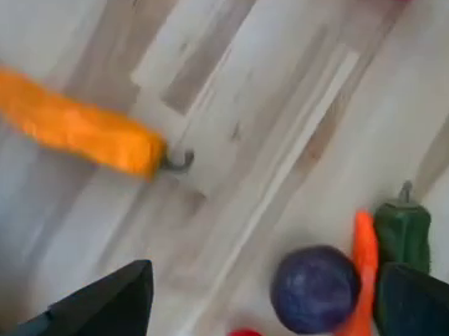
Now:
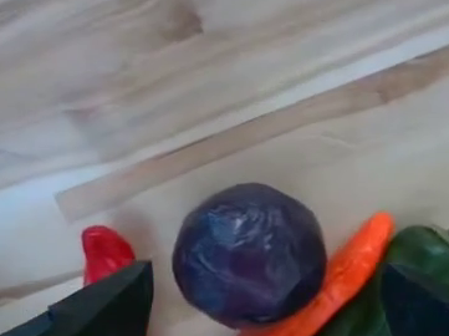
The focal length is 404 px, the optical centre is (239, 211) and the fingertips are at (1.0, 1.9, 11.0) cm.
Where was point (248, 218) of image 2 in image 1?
[307, 275]
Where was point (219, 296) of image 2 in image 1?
[316, 321]
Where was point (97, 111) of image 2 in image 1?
[181, 276]
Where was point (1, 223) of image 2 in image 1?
out of view
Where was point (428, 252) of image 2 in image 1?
[397, 217]
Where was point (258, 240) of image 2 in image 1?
[319, 283]
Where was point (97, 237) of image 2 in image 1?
out of view
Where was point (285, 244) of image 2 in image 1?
[334, 276]
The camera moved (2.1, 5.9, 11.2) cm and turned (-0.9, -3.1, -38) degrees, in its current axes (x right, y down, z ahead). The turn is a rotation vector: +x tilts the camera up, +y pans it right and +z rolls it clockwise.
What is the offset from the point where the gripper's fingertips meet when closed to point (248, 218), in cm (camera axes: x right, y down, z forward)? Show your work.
Same point in image 1: (307, 275)
Lens distortion: small
Without the rotation = (307, 275) rotated by (0.9, 3.1, 38) degrees = (276, 305)
Disparity in y = 305 - 218 = 87 px
Pixels from centre = 305 - 211 = 94 px
Depth = (focal length × move down - pixels from centre × move ahead) / disparity = (404 × 5.9 - 94 × 11.2) / 87 = (2383.6 - 1052.8) / 87 = 1330.8 / 87 = 15.3 cm
Right of the camera = (x - centre x) × depth / focal length = (248 - 239) × 15.3 / 404 = 0.3 cm
Down from the camera = (y - centre y) × depth / focal length = (218 - 211) × 15.3 / 404 = 0.3 cm
Offset = (right, down, depth) - fingertips = (0.3, 0.3, 15.3) - (1.0, 1.9, 11.0) = (-0.7, -1.6, 4.3) cm
Would the fingertips close on that exact spot? no
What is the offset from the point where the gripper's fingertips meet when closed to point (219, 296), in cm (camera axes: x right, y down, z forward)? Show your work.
Same point in image 1: (316, 321)
Lens distortion: small
Without the rotation = (316, 321) rotated by (0.9, 3.1, 38) degrees = (254, 346)
Disparity in y = 346 - 296 = 50 px
Pixels from centre = 346 - 211 = 135 px
Depth = (focal length × move down - pixels from centre × move ahead) / disparity = (404 × 5.9 - 135 × 11.2) / 50 = (2383.6 - 1512) / 50 = 871.6 / 50 = 17.4 cm
Right of the camera = (x - centre x) × depth / focal length = (219 - 239) × 17.4 / 404 = -0.9 cm
Down from the camera = (y - centre y) × depth / focal length = (296 - 211) × 17.4 / 404 = 3.7 cm
Offset = (right, down, depth) - fingertips = (-0.9, 3.7, 17.4) - (1.0, 1.9, 11.0) = (-1.9, 1.8, 6.4) cm
Would the fingertips close on that exact spot? no
